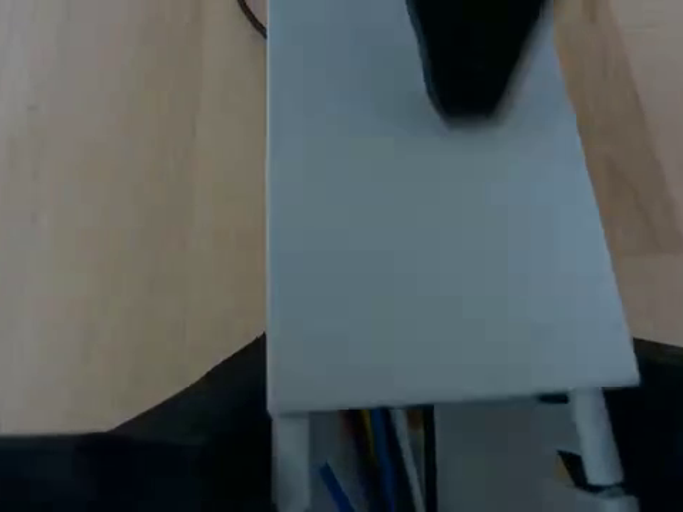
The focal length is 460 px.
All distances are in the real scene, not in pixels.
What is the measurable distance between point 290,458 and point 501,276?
1.56 inches

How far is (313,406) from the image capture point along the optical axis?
0.063 meters

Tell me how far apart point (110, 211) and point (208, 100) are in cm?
4.2

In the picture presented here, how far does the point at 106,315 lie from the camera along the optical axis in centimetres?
11.9

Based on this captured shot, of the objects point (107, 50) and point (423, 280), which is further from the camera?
point (107, 50)

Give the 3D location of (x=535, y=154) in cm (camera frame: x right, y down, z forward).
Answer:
(3.2, -1.7, 7.4)

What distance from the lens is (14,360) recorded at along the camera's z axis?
0.117 m

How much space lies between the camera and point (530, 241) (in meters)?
0.069

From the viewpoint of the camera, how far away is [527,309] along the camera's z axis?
0.065 m

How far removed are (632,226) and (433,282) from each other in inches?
3.06

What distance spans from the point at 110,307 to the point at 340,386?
0.263ft

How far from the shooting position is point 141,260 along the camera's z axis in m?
0.123

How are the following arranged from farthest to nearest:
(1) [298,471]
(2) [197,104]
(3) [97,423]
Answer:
(2) [197,104] > (3) [97,423] > (1) [298,471]

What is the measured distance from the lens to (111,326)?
0.385ft

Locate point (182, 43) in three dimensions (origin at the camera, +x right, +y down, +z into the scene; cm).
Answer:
(-4.9, -6.6, 14.7)

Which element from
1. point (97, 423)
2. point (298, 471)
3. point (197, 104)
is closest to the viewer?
point (298, 471)

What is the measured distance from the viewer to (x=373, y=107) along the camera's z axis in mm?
79

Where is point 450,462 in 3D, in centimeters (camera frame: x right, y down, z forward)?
(2.3, 4.4, 9.5)

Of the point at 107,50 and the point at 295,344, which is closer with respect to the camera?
the point at 295,344

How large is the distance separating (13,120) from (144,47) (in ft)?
0.142

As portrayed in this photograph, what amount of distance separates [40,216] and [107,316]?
36mm

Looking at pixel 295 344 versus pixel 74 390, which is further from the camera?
pixel 74 390

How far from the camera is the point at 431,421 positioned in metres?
0.098
